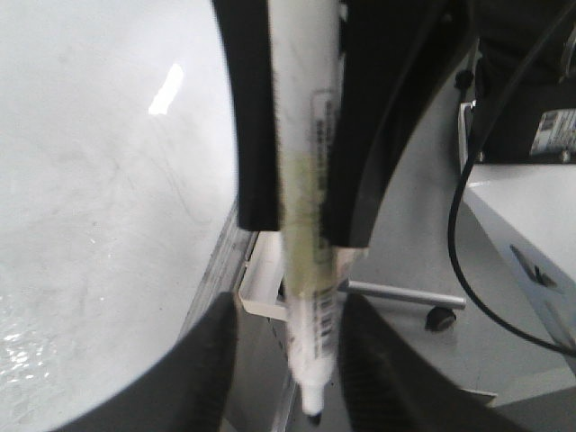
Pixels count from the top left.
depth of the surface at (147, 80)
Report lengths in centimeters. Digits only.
29.4
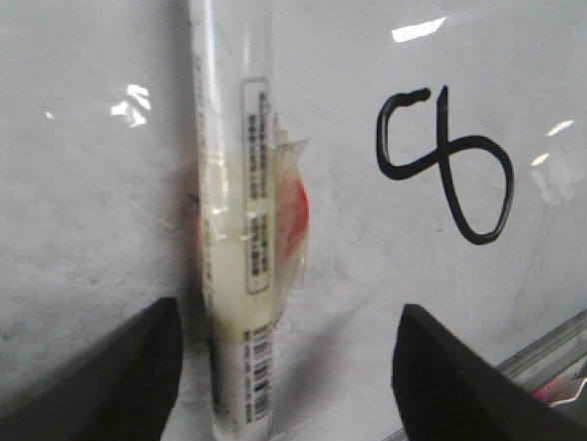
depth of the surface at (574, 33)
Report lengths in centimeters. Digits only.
17.3
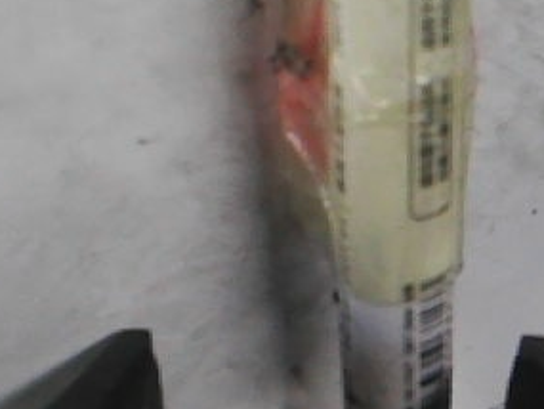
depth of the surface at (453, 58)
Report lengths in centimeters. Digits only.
8.2
